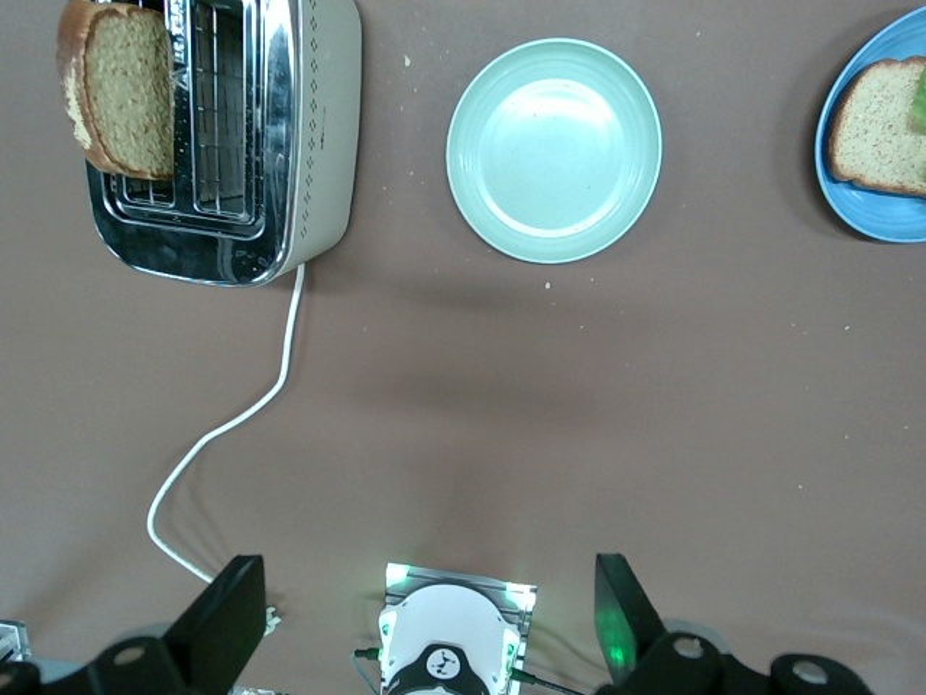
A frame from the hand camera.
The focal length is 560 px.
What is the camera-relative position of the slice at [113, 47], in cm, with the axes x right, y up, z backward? (-22.0, 19.0, -34.5)
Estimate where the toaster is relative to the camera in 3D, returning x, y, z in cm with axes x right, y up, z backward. (-13.4, 18.1, -36.7)
